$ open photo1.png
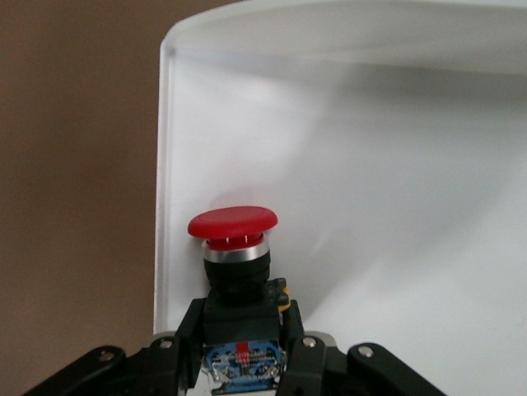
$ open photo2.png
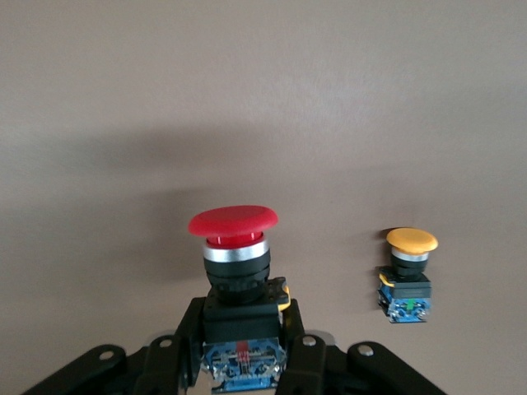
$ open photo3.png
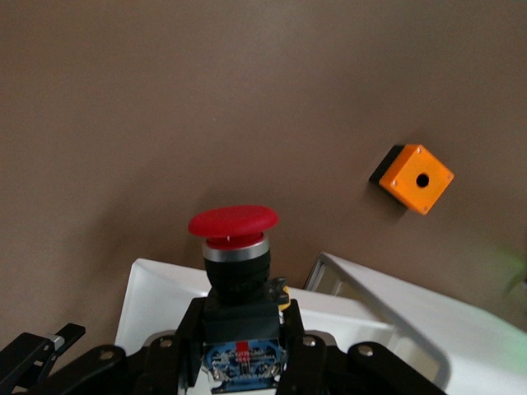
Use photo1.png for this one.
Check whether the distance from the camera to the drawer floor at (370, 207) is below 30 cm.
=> yes
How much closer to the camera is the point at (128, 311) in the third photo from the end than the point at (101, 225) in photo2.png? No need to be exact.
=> 7 cm
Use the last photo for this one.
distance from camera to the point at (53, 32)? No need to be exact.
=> 40 cm
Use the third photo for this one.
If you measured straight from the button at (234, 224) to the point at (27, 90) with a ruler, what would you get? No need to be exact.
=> 42 cm
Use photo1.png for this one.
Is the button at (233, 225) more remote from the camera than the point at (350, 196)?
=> no
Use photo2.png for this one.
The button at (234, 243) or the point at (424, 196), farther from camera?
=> the point at (424, 196)
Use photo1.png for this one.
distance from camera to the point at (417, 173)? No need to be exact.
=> 17 cm
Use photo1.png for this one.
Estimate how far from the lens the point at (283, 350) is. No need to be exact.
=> 14 cm
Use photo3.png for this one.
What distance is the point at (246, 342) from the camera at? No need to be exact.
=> 14 cm
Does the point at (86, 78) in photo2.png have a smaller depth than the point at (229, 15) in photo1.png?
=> no
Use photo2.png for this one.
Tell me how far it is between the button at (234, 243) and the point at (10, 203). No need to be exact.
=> 23 cm
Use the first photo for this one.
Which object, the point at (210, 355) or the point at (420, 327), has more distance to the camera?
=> the point at (420, 327)
